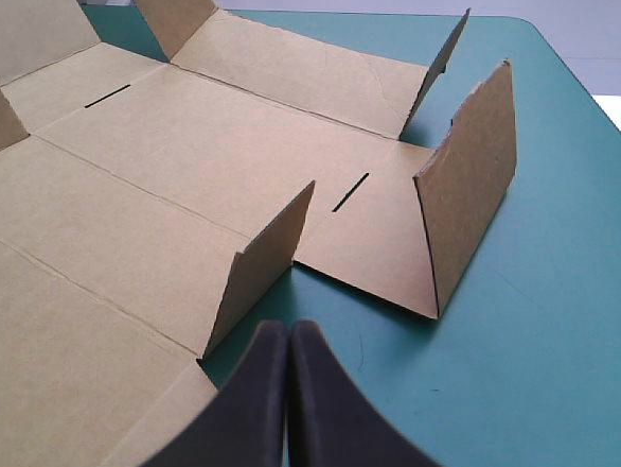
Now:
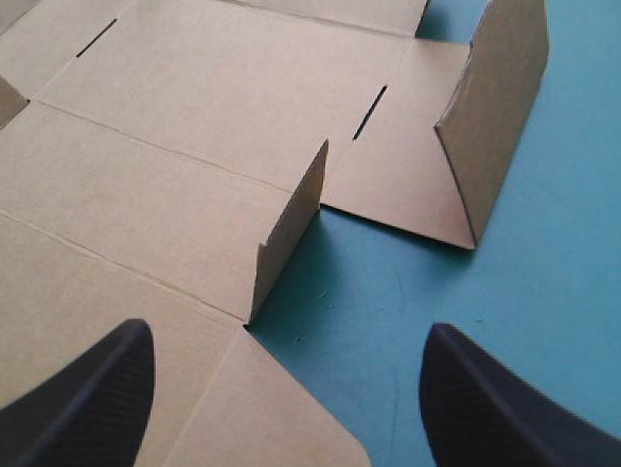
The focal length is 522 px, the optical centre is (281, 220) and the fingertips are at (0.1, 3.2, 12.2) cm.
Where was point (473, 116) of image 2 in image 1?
[447, 184]
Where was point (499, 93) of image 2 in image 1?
[471, 179]
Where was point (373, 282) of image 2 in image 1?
[335, 339]
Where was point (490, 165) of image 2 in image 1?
[458, 240]
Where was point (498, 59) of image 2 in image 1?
[473, 148]
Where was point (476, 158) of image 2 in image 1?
[447, 225]
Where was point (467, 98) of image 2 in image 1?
[444, 165]
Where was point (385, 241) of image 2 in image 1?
[351, 305]
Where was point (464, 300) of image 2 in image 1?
[424, 370]
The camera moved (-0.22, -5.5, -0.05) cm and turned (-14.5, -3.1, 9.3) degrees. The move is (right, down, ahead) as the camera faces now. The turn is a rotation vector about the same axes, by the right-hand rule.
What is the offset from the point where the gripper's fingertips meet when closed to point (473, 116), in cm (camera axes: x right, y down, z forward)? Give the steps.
Same point in image 1: (447, 184)
Lens distortion: small
Corrected for the turn = (447, 184) rotated by (14.5, 3.1, -9.3) degrees = (470, 13)
Parallax in y = 13 − 116 = -103 px
Pixels from centre = 13 − 220 = -207 px
Depth = (focal length × move down − pixels from centre × move ahead) / parallax = (522 × (-5.5) − (-207) × (-0.05)) / (-103) = (-2871 − 10.35) / (-103) = -2881.35 / (-103) = 28.0 cm
Right of the camera = (x − centre x) × depth / focal length = (473 − 281) × 28.0 / 522 = 10.3 cm
Down from the camera = (y − centre y) × depth / focal length = (116 − 220) × 28.0 / 522 = -5.6 cm
From the fingertips = (right, down, depth) − fingertips = (10.3, -5.6, 28.0) − (0.1, 3.2, 12.2) = (10.2, -8.8, 15.8) cm
Would the fingertips close on that exact spot? no
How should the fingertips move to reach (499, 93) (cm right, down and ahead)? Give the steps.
Same point in image 1: (471, 179)
Lens distortion: small
Corrected for the turn = (471, 179) rotated by (14.5, 3.1, -9.3) degrees = (496, 2)
Parallax in y = 2 − 93 = -91 px
Pixels from centre = 2 − 220 = -218 px
Depth = (focal length × move down − pixels from centre × move ahead) / parallax = (522 × (-5.5) − (-218) × (-0.05)) / (-91) = (-2871 − 10.9) / (-91) = -2881.9 / (-91) = 31.7 cm
Right of the camera = (x − centre x) × depth / focal length = (499 − 281) × 31.7 / 522 = 13.2 cm
Down from the camera = (y − centre y) × depth / focal length = (93 − 220) × 31.7 / 522 = -7.7 cm
From the fingertips = (right, down, depth) − fingertips = (13.2, -7.7, 31.7) − (0.1, 3.2, 12.2) = (13.1, -10.9, 19.5) cm
Would the fingertips close on that exact spot? no
